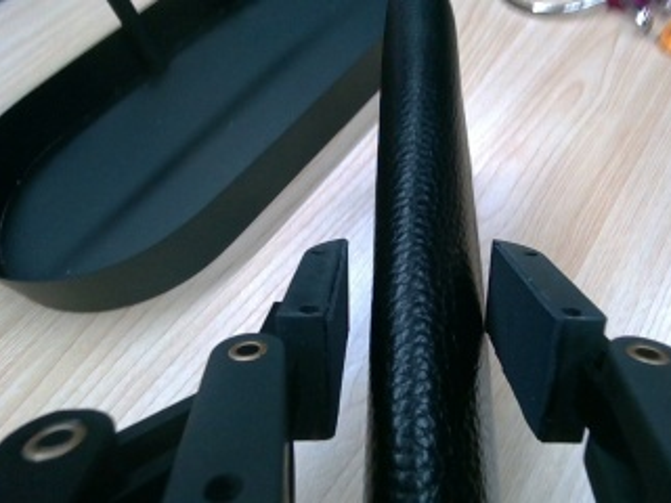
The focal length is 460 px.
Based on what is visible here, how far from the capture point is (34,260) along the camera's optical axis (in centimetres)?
24.4

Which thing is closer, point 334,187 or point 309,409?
point 309,409

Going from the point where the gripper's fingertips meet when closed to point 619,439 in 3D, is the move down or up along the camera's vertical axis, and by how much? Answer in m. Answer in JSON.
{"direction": "down", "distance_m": 0.018}

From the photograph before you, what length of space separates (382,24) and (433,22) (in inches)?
5.90

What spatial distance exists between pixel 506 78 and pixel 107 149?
0.762 ft

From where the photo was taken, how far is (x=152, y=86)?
0.30 metres

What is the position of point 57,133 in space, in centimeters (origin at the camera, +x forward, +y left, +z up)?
(28.7, 16.6, 7.1)

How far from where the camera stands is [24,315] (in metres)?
0.23

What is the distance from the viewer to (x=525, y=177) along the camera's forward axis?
0.679ft

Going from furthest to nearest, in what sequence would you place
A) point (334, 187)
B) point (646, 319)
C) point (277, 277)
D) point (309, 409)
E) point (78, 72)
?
point (78, 72)
point (334, 187)
point (277, 277)
point (646, 319)
point (309, 409)

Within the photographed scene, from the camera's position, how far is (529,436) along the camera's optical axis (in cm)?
15.0

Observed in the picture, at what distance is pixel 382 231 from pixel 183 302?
0.451 ft

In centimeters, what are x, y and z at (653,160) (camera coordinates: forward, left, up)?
(19.6, -14.6, 4.2)

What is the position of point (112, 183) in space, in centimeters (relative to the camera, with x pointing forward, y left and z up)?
(26.3, 12.3, 3.8)

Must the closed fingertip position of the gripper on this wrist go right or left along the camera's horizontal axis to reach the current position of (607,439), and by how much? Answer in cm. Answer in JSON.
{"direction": "right", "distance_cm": 2.0}

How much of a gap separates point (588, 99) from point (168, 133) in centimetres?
23.3

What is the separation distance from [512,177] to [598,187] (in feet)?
0.12

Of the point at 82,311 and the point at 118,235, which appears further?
the point at 118,235

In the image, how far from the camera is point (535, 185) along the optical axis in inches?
7.99

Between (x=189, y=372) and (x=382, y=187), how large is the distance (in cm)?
12.5

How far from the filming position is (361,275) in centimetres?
19.8

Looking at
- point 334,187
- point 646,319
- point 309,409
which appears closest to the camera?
point 309,409

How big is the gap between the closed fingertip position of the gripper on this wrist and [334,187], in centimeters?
12.4

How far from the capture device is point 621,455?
59 millimetres

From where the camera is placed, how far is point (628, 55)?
0.766 feet

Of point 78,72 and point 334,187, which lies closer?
point 334,187

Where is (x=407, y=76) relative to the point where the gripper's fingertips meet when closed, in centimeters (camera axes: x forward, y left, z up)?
(2.3, -0.2, 6.0)
